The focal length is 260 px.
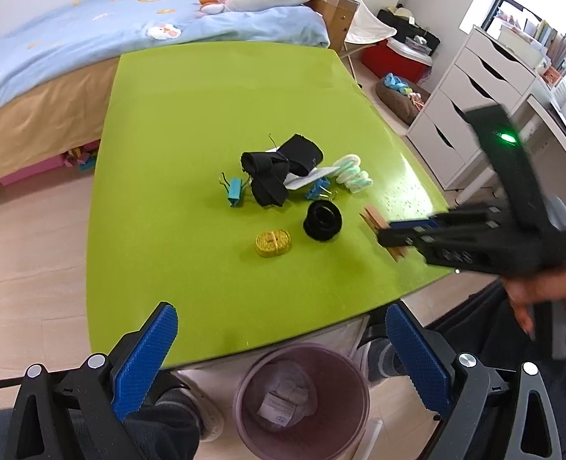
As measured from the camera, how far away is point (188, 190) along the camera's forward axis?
0.24 metres

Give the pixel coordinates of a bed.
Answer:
[69, 56]

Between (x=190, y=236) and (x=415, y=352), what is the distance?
0.650 feet

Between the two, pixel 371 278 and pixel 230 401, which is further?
pixel 230 401

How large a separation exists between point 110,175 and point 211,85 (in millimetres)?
216

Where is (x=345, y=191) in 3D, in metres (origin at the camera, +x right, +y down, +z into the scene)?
(0.071, -0.044, 0.288)

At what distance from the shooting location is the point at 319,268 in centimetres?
23.3

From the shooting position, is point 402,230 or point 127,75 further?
point 127,75

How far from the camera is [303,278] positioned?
224mm

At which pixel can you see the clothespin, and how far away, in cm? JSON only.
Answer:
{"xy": [376, 222], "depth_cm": 23.1}

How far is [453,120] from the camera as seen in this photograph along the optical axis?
2.736 feet

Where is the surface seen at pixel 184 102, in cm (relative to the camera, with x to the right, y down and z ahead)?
(-13.9, -18.1, 31.6)

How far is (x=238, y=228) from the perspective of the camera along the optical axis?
9.28 inches

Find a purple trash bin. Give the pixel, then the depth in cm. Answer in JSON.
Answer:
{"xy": [302, 405], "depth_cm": 45.4}

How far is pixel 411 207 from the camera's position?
30.5 cm

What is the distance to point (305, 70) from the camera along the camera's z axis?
437mm

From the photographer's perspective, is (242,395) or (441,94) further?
(441,94)

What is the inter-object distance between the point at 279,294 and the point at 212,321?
0.06 metres

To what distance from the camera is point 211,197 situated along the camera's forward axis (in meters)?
0.25

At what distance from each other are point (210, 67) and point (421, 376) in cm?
49.3
